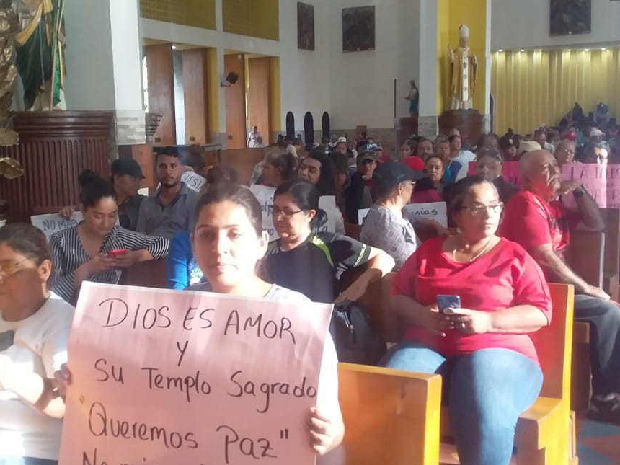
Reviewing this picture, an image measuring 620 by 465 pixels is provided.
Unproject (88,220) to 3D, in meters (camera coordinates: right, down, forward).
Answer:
(-1.06, -0.06, 3.65)

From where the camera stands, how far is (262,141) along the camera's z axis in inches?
776

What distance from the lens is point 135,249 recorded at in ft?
12.0

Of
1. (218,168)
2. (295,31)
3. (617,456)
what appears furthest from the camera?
(295,31)

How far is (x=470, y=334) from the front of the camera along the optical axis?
2.86m

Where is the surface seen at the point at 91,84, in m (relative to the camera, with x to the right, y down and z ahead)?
(-2.04, -1.38, 7.11)

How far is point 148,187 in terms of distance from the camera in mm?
7393

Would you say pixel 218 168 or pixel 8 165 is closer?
pixel 218 168

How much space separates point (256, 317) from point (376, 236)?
2.45 metres

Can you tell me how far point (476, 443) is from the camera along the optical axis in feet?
8.57

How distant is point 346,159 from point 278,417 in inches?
206

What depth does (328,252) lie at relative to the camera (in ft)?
10.8

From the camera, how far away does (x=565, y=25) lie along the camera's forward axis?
21.3m

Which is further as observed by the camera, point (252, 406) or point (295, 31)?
point (295, 31)

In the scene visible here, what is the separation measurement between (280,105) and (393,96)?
3825mm

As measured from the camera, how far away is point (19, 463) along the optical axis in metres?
1.94

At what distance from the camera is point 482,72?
1523 centimetres

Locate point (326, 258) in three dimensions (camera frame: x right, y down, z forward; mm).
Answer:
(66, 109, 3258)

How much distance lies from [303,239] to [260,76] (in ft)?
58.7

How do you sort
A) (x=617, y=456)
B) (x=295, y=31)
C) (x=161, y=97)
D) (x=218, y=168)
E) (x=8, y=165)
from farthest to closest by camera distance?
(x=295, y=31) > (x=161, y=97) > (x=8, y=165) > (x=218, y=168) > (x=617, y=456)

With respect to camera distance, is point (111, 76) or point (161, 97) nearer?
point (111, 76)

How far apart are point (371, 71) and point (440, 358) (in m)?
20.4

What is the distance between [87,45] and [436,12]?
8.57 meters
